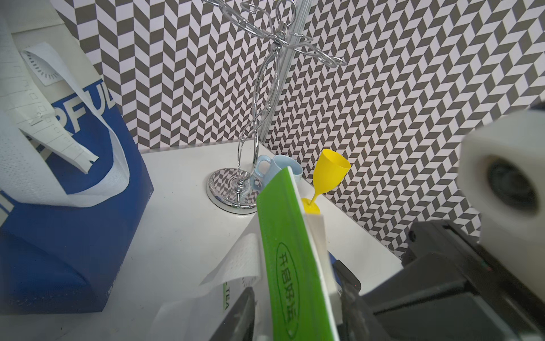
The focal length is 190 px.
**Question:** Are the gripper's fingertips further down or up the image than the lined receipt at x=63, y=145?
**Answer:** Down.

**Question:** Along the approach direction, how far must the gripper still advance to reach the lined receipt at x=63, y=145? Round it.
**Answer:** 11 centimetres.

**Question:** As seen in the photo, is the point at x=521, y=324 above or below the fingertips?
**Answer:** Below.

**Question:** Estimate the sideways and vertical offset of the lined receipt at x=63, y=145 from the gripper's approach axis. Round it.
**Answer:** Left: 21 centimetres, then up: 4 centimetres.

